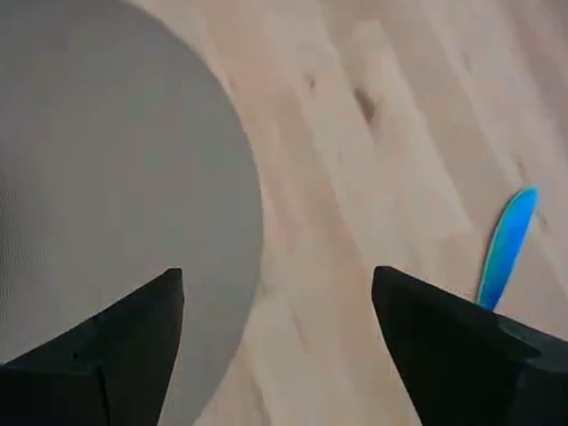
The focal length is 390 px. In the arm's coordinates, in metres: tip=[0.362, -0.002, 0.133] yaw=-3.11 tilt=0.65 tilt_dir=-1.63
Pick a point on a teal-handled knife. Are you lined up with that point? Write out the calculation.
Teal-handled knife: pixel (511, 231)
Where the gripper would land if lowered straight down: (243, 306)
Offset right in the image ~ 0.193 m
Offset up in the image ~ 0.054 m
Image right, in the arm's axes = (cos(yaw), sin(yaw)) = (cos(-3.11), sin(-3.11)) = (-1.000, -0.032)
Image up, in the arm's axes = (-sin(yaw), cos(yaw)) = (0.032, -1.000)
Move = offset right * image right + offset up * image up = 0.193 * (-1.000, -0.032) + 0.054 * (0.032, -1.000) = (-0.191, -0.060) m
Target = tip + move = (0.362, -0.002) + (-0.191, -0.060) = (0.171, -0.062) m
Distance to move = sqrt((-0.191)**2 + (-0.060)**2) = 0.200 m
Lined up (within 0.02 m)? 0.200 >= 0.02, so no
